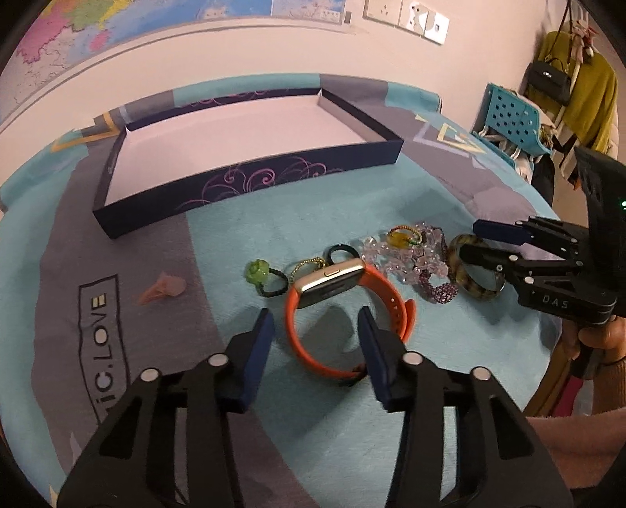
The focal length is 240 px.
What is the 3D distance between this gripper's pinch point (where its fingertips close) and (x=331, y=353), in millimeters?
24

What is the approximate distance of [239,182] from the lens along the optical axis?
0.176 metres

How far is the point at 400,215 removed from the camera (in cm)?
19.5

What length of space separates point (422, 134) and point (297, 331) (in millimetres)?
359

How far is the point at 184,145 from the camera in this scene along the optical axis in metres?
0.224

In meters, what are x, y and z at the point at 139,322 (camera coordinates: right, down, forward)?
(-0.105, 0.042, 0.112)

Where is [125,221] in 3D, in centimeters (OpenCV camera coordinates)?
(-14.4, -2.4, 14.1)

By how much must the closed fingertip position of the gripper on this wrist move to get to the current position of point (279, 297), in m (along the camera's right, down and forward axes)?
(-0.020, -0.009, 0.007)

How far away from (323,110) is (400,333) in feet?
1.087

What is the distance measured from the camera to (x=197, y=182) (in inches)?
6.12

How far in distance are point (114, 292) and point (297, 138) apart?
0.235m

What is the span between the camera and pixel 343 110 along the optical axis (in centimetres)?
29.1

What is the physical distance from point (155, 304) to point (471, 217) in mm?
286

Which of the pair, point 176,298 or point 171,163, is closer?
point 176,298

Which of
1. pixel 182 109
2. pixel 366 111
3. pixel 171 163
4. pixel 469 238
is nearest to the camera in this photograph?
pixel 469 238

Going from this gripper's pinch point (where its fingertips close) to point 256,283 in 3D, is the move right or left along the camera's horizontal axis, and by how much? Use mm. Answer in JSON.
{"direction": "left", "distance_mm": 34}

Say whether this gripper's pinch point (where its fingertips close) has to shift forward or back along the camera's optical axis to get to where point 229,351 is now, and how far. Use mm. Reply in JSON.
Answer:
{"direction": "back", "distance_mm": 49}

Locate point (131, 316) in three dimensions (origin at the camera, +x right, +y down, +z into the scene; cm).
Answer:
(-11.3, 3.9, 11.3)

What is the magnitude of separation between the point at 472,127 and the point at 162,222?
996 mm

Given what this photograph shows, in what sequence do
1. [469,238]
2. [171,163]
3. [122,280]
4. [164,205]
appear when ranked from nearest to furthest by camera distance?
[122,280]
[164,205]
[469,238]
[171,163]

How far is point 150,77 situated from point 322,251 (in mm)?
378

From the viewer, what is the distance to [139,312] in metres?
0.116

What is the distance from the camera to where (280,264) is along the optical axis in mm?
152

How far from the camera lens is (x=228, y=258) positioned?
149mm

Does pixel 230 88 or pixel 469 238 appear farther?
pixel 230 88

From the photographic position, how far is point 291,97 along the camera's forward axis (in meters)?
0.305

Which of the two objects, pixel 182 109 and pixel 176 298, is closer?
pixel 176 298
